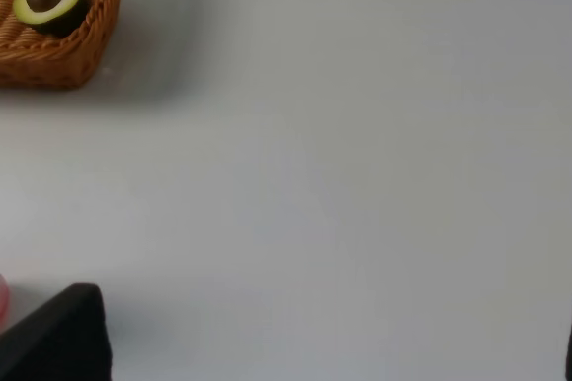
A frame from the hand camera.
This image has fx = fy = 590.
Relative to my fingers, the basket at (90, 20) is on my left.
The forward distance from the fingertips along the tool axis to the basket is 15.7 inches.
